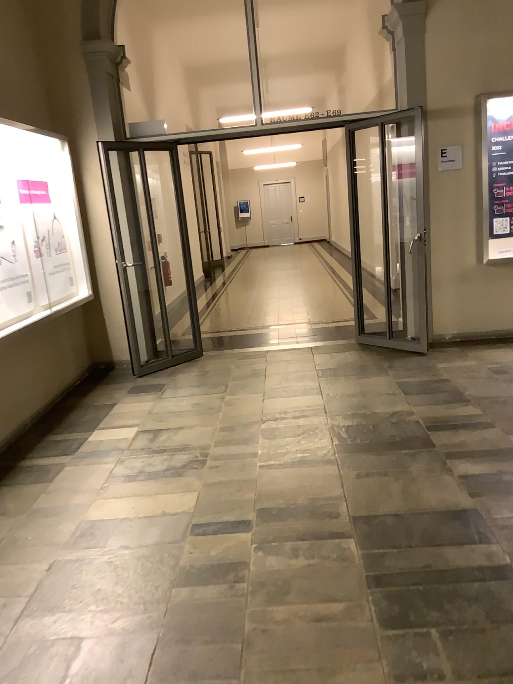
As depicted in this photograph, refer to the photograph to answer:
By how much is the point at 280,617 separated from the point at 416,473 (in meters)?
1.25

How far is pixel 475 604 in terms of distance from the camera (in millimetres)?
2020

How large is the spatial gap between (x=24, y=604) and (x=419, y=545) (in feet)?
5.34

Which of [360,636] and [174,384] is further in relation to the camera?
[174,384]

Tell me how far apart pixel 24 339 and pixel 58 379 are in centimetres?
72

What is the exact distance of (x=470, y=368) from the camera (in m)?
4.58

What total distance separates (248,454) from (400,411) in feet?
3.71

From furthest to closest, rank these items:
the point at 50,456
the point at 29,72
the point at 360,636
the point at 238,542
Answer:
the point at 29,72 → the point at 50,456 → the point at 238,542 → the point at 360,636

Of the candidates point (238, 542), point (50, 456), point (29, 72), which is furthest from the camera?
point (29, 72)

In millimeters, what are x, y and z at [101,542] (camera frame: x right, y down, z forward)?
(-717, 969, 2650)

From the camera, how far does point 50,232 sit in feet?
15.5

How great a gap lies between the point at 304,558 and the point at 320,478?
709 mm

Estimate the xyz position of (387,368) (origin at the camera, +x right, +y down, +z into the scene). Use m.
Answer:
(1.12, 0.29, 4.80)

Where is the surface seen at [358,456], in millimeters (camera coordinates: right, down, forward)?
(588, 701, 3254)

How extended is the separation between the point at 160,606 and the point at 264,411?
203 cm

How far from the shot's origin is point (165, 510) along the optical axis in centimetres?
289

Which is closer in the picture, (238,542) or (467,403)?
(238,542)

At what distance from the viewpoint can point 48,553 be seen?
8.54 feet

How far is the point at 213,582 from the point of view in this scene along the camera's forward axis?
2.28 m

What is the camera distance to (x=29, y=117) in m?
4.66

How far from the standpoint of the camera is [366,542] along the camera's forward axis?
8.02 ft

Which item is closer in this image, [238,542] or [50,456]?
[238,542]

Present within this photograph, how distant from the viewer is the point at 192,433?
3.86 m
